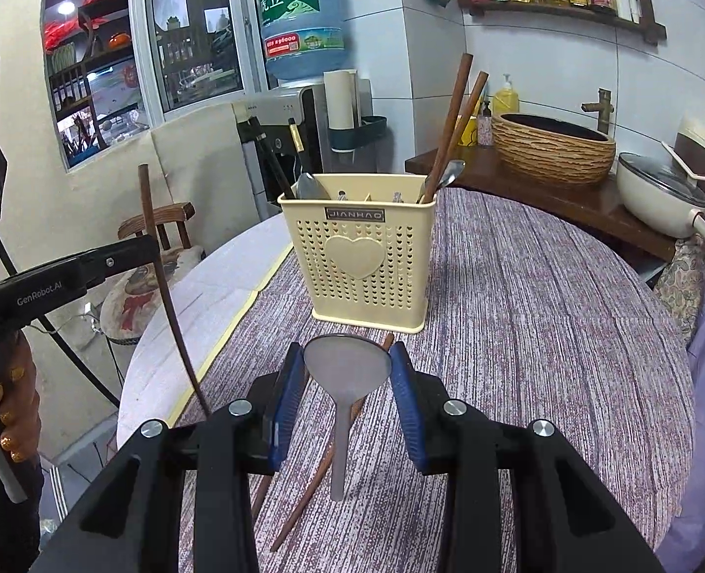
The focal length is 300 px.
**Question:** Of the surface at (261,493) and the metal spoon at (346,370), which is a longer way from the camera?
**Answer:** The surface at (261,493)

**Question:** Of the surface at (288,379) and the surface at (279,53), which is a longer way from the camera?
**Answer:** The surface at (279,53)

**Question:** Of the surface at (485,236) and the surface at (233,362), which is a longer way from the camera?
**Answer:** The surface at (485,236)

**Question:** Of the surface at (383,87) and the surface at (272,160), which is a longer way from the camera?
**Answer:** The surface at (383,87)

